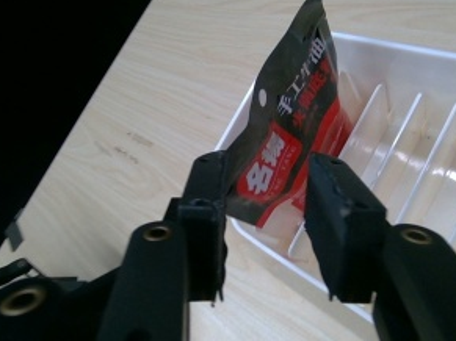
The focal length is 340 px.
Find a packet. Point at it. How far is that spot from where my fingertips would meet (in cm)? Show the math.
Where the fingertips would meet: pixel (259, 173), depth: about 11.2 cm
Packet: pixel (298, 122), depth: about 18.4 cm
Forward = object depth - fingertip depth = 18.4 - 11.2 = 7.2 cm
Right of the fingertips: about 2.7 cm
Down from the fingertips: about -2.3 cm
Total distance = sqrt(forward^2 + right^2 + down^2) = sqrt(7.2^2 + 2.7^2 + (-2.3)^2) = 8.0 cm
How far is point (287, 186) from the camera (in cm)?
18.9
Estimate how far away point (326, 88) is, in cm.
19.3
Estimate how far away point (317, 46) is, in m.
0.179
